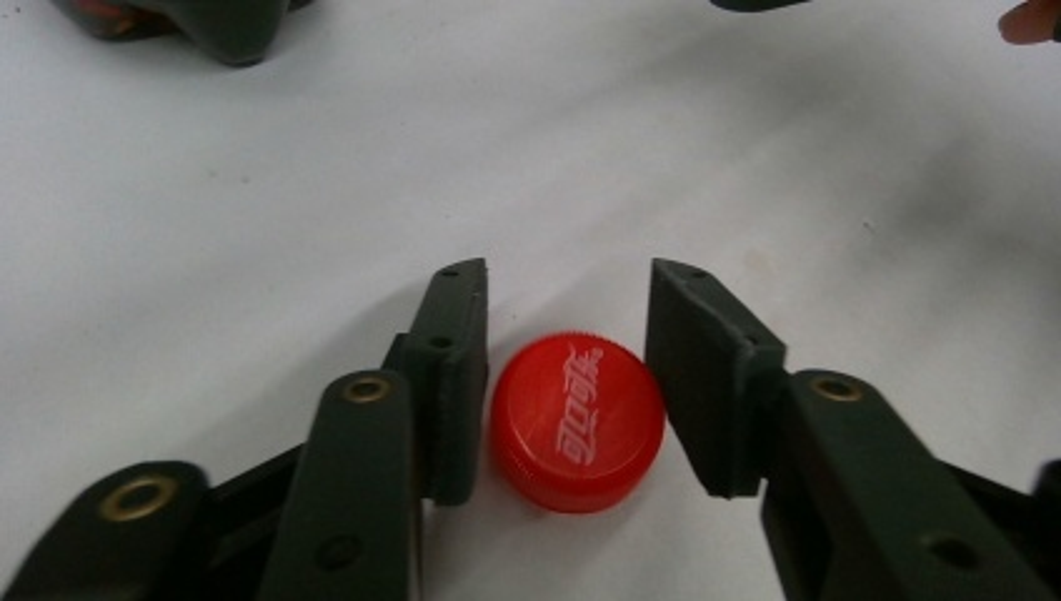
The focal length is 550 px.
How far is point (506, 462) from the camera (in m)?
0.085
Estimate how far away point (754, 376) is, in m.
0.076
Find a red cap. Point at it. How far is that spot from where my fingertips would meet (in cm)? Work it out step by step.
Where the fingertips would meet: at (577, 336), depth: about 11.4 cm
Red cap: at (576, 421), depth: about 8.7 cm
Forward = object depth - fingertip depth = 8.7 - 11.4 = -2.7 cm
Right of the fingertips: about -0.2 cm
Down from the fingertips: about 1.2 cm
Distance = sqrt(forward^2 + right^2 + down^2) = sqrt((-2.7)^2 + (-0.2)^2 + 1.2^2) = 3.0 cm
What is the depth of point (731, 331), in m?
0.079
